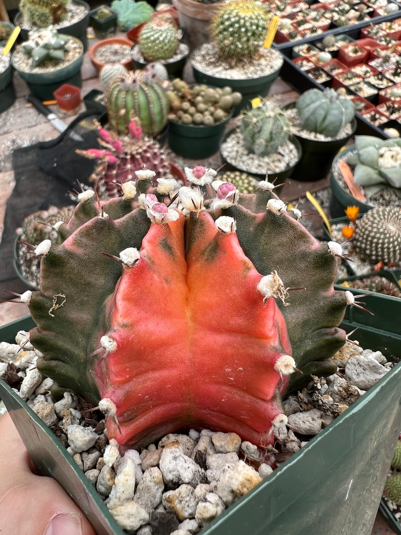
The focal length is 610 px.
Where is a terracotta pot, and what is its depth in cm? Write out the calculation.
Pixel: (109, 42)
Endpoints: (89, 55), (131, 46)
Size in pixels = sqrt((131 - 89)**2 + (55 - 46)**2) = 43 px
Physical size ~ 8.0 cm
Distance = focal length * physical size / size in pixels = 610 * 8.0 / 43 = 113.5 cm
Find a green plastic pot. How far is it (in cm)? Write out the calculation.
Pixel: (239, 85)
Endpoints: (194, 76), (269, 90)
Size in pixels = sqrt((269 - 194)**2 + (90 - 76)**2) = 76 px
Physical size ~ 12.7 cm
Distance = focal length * physical size / size in pixels = 610 * 12.7 / 76 = 101.9 cm
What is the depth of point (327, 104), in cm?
93.1
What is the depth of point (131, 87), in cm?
90.1
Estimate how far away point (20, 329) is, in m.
0.594
